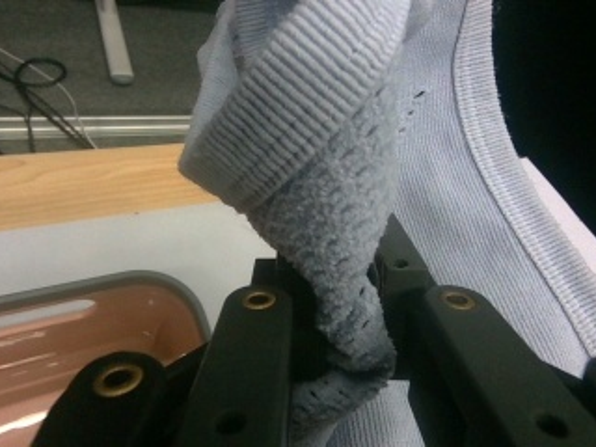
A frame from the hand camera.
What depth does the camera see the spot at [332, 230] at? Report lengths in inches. 2.9in.
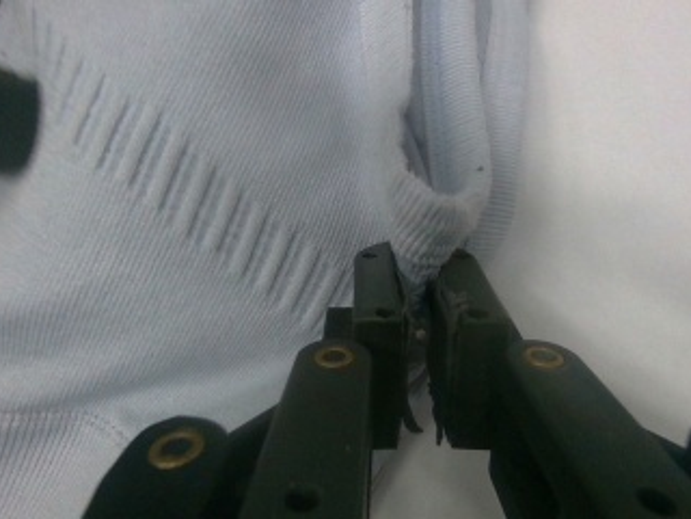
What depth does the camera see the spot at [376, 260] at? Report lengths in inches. 4.1in.
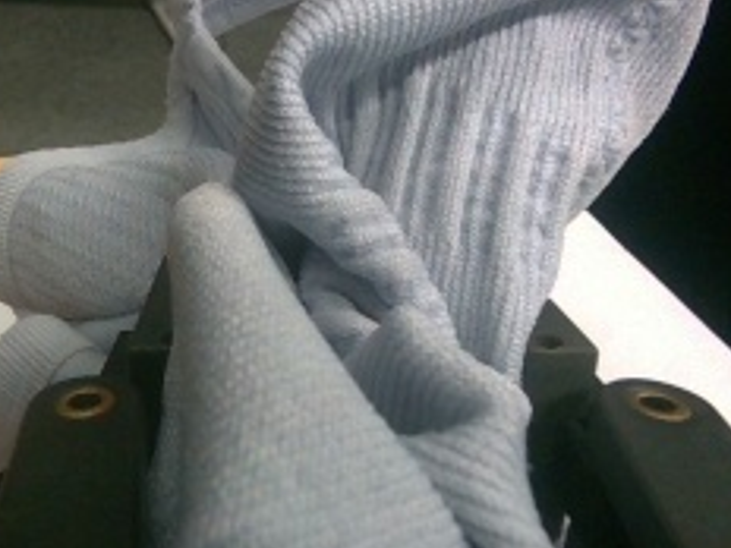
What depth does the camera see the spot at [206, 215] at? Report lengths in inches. 3.3in.
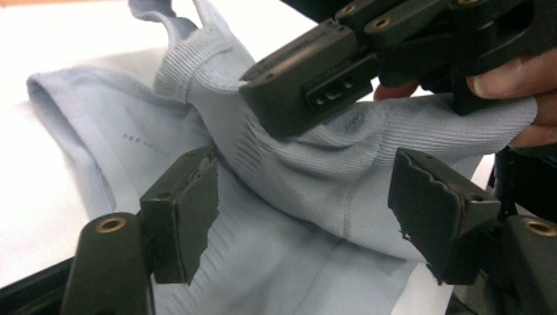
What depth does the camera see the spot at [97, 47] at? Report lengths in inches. 11.9in.
